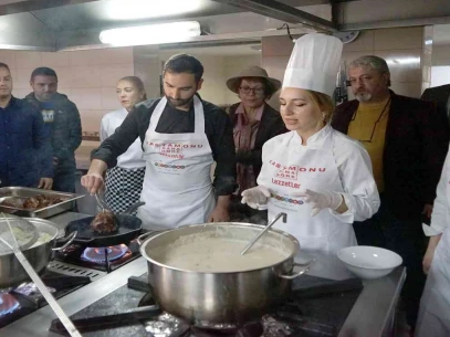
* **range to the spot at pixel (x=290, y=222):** 2.22 meters
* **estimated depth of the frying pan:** 1.94 meters
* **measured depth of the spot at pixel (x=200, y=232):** 1.83 meters
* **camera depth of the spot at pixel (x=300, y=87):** 2.18 meters
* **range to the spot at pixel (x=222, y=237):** 1.83 meters
